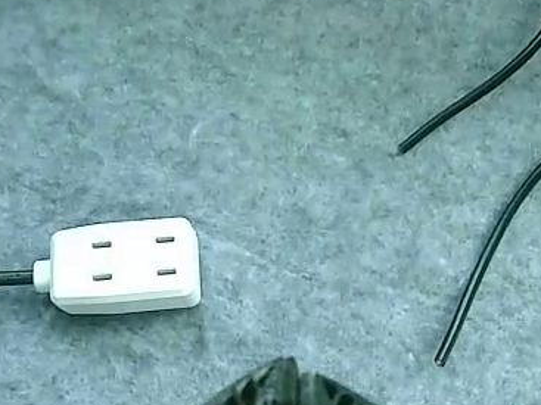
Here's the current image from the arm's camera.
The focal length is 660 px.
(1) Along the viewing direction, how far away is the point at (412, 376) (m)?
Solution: 0.228 m
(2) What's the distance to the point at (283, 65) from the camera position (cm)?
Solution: 25.9 cm
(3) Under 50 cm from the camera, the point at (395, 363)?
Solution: Yes
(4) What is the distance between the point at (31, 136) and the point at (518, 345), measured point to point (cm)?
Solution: 19.2 cm
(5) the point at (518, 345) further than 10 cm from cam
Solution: Yes
